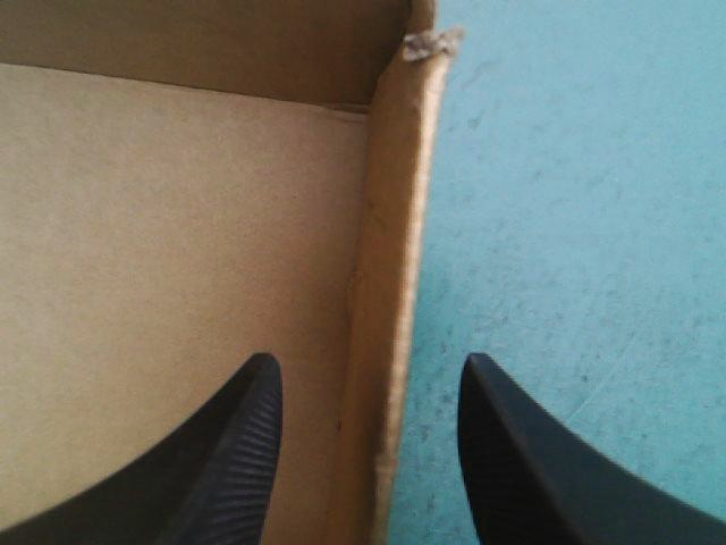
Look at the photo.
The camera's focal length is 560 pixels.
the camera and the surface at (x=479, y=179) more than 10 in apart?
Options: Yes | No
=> No
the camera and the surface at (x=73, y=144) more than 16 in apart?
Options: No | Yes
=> No
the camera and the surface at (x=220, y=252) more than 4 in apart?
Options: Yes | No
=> Yes
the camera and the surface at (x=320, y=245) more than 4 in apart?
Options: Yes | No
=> Yes
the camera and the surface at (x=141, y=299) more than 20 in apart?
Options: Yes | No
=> No
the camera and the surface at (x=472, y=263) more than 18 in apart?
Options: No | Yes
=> No
